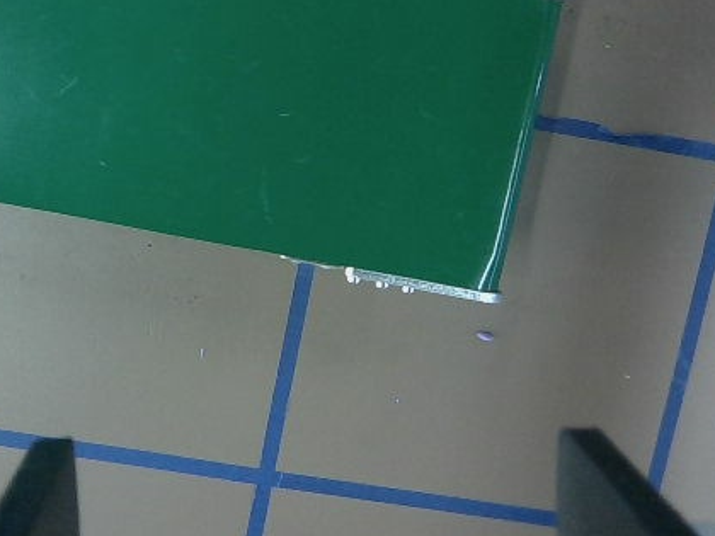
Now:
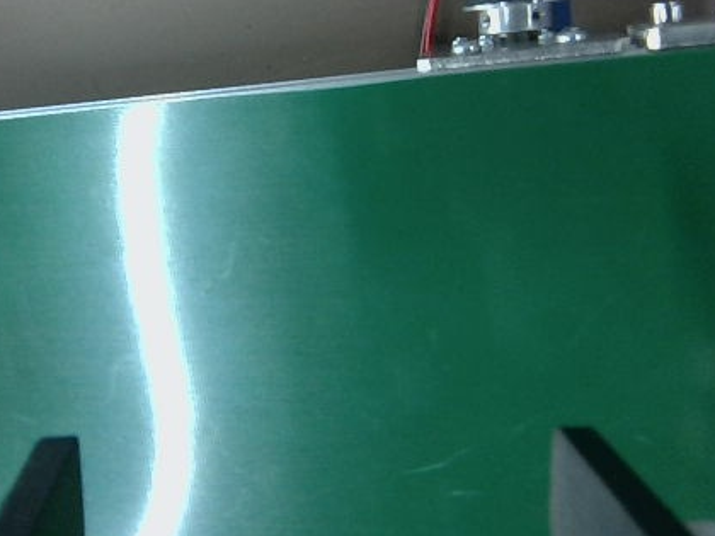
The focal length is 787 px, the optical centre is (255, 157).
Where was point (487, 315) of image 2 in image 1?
[302, 81]
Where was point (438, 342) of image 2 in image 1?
[273, 91]
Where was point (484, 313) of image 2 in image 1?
[301, 80]
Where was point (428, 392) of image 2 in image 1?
[260, 117]
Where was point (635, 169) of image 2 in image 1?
[390, 22]
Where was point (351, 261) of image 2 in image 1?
[241, 35]
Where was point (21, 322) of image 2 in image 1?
[24, 26]
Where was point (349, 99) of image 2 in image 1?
out of view
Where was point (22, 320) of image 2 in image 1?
[26, 26]
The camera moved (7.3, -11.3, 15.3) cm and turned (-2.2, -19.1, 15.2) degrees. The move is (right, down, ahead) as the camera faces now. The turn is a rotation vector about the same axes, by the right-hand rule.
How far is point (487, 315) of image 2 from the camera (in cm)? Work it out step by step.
Match in image 1: (302, 81)
Lens distortion: small
Without the rotation = (302, 81) rotated by (2.2, 19.1, -15.2) degrees = (550, -4)
Disparity in y = -4 - 315 = -319 px
Pixels from centre = -4 - 157 = -161 px
Depth = (focal length * move down - pixels from centre * move ahead) / disparity = (787 * (-11.3) - (-161) * 15.3) / (-319) = (-8893.1 - (-2463.3)) / (-319) = -6429.8 / (-319) = 20.2 cm
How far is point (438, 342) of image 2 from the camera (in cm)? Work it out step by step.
Match in image 1: (273, 91)
Lens distortion: small
Without the rotation = (273, 91) rotated by (2.2, 19.1, -15.2) degrees = (521, 16)
Disparity in y = 16 - 342 = -326 px
Pixels from centre = 16 - 157 = -141 px
Depth = (focal length * move down - pixels from centre * move ahead) / disparity = (787 * (-11.3) - (-141) * 15.3) / (-326) = (-8893.1 - (-2157.3)) / (-326) = -6735.8 / (-326) = 20.7 cm
